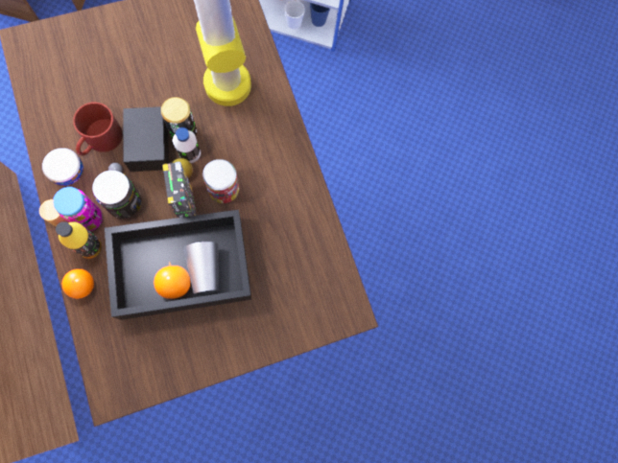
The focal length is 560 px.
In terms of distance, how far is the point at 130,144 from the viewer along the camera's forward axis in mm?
1323

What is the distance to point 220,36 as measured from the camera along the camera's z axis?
118.1 cm

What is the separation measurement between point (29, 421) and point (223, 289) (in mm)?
823

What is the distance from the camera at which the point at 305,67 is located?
7.883ft

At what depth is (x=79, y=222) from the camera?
1256 mm

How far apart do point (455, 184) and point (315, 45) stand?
85.4 cm

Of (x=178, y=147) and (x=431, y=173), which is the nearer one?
(x=178, y=147)

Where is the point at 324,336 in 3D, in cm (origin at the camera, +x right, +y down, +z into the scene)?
(3.7, 24.6, 130.3)

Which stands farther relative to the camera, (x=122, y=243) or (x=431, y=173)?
(x=431, y=173)

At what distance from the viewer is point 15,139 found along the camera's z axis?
2.250 m

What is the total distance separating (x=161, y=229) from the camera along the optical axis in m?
1.298

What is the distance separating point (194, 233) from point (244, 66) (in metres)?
0.447

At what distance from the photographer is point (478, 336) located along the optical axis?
2155 millimetres

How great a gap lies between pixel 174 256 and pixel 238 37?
52.2 cm

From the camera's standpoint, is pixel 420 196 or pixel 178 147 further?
pixel 420 196

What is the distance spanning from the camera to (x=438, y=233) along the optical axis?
7.382 ft

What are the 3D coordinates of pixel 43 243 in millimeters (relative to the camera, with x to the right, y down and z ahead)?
(-1009, 44, 2154)
